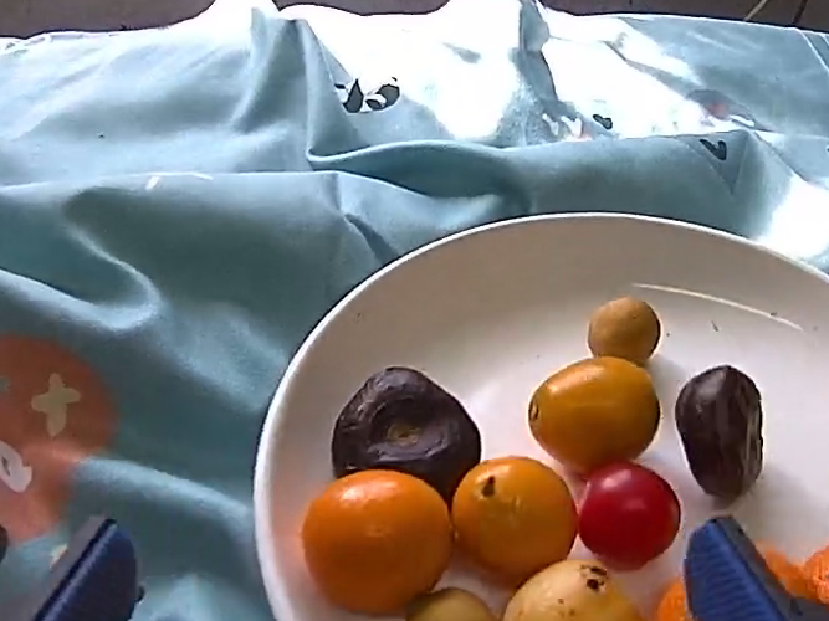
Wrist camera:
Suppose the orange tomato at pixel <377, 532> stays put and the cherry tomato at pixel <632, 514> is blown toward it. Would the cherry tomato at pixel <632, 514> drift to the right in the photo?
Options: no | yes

no

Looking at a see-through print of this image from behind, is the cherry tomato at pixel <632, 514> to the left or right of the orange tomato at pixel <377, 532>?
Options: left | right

left

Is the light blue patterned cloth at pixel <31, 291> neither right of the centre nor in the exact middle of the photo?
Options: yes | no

yes

